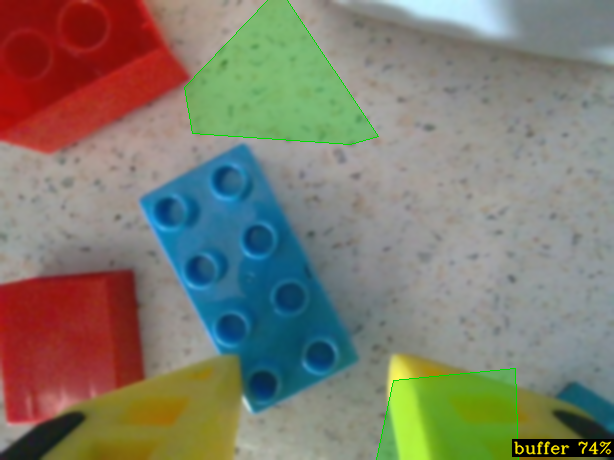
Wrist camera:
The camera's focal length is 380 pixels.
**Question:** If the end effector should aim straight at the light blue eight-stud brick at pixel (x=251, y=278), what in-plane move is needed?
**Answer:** 0.6 inches left and 0.7 inches up

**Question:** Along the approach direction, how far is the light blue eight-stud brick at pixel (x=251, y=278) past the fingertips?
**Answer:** ~0.6 inches

